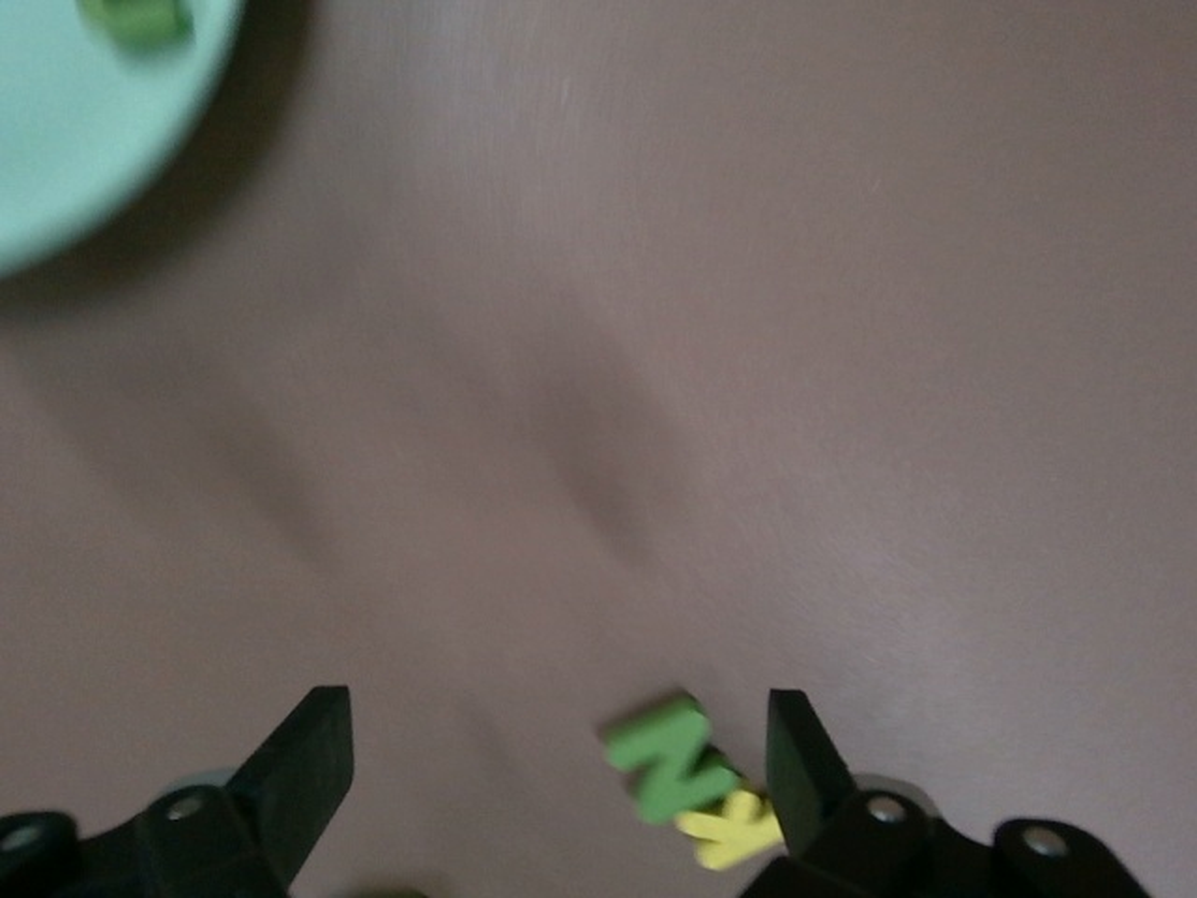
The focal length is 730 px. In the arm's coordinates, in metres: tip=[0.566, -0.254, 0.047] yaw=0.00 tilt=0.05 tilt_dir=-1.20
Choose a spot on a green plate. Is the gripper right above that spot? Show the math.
Green plate: pixel (98, 113)
Spot straight below the gripper: (567, 642)
Offset right in the picture ≈ -0.117 m
Offset up in the picture ≈ 0.149 m
Picture right, in the arm's axes = (cos(yaw), sin(yaw)) = (cos(0.00), sin(0.00)) = (1.000, 0.000)
Picture up, in the arm's axes = (-sin(yaw), cos(yaw)) = (0.000, 1.000)
Move = offset right * picture right + offset up * picture up = -0.117 * (1.000, 0.000) + 0.149 * (0.000, 1.000) = (-0.117, 0.149) m
Target = tip + move = (0.566, -0.254) + (-0.117, 0.149) = (0.449, -0.105) m
Length of the move = sqrt((-0.117)^2 + 0.149^2) = 0.189 m
Lined up (within 0.02 m)? 0.189 >= 0.02, so no
